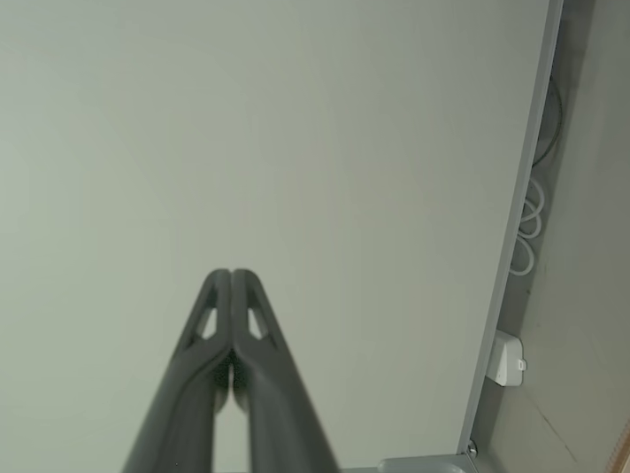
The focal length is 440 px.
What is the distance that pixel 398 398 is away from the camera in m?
0.874

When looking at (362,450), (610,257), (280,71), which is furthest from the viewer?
(362,450)

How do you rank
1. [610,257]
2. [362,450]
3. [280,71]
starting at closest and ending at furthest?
[280,71] < [610,257] < [362,450]

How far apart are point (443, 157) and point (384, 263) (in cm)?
18.8

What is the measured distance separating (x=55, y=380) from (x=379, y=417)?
63.8 centimetres

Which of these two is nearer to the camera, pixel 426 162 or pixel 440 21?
pixel 440 21

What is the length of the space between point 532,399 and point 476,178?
433 millimetres

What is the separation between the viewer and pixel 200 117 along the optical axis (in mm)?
609

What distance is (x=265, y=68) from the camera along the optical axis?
1.978ft

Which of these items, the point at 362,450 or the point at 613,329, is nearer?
the point at 613,329

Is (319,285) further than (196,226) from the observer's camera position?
Yes

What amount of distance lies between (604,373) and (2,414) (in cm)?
103.6

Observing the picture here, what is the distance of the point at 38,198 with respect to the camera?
603mm

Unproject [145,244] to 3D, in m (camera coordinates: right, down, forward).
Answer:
(-0.272, 0.011, 0.663)

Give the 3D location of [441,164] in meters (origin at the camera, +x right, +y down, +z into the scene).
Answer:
(0.186, -0.108, 0.703)

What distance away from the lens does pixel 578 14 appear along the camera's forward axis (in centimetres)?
70.9

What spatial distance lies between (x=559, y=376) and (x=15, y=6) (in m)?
0.985

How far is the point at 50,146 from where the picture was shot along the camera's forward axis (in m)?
0.581

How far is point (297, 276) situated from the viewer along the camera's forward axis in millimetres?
734

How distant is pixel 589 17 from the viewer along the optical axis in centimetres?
68.8

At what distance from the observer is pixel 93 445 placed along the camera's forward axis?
0.802 m

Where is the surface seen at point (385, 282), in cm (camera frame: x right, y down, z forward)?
(11.5, 7.8, 76.6)

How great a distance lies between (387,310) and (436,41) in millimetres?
425
